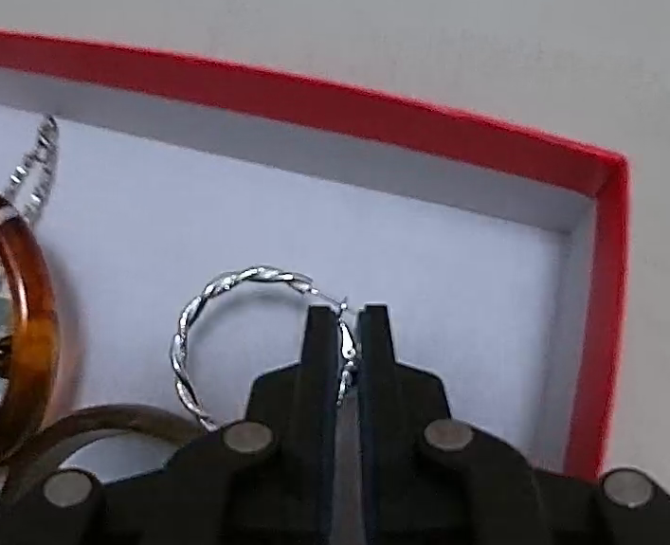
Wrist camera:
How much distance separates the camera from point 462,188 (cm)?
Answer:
13.5 centimeters
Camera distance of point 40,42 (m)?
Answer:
0.132 meters
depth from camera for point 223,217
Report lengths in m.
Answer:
0.148 meters
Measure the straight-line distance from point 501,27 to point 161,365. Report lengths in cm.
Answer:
14.7 centimeters
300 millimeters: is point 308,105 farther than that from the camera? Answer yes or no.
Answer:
no
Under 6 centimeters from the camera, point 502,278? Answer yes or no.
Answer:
no
